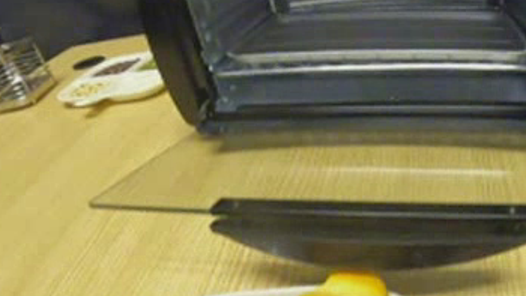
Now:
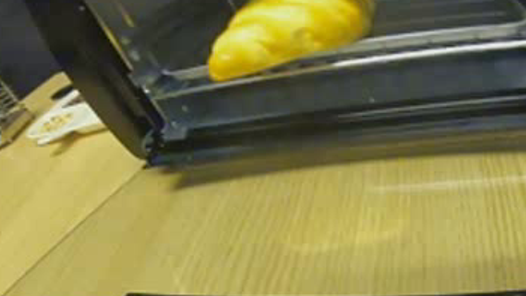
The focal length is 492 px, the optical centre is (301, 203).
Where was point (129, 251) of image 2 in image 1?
[178, 199]
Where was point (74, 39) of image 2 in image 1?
[166, 17]
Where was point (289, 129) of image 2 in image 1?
[326, 114]
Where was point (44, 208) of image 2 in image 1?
[84, 161]
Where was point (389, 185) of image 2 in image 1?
[403, 164]
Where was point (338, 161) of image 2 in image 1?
[362, 143]
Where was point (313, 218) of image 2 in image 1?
[341, 183]
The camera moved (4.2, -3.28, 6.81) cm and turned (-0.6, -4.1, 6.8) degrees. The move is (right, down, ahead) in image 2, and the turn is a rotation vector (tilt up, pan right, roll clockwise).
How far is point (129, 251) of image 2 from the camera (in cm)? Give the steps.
Match in image 1: (178, 199)
Lens distortion: too large to triangulate
Estimated depth ≈ 29.7 cm
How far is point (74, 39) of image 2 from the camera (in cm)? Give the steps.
Match in image 1: (166, 17)
Lens distortion: too large to triangulate
Estimated depth ≈ 26.1 cm
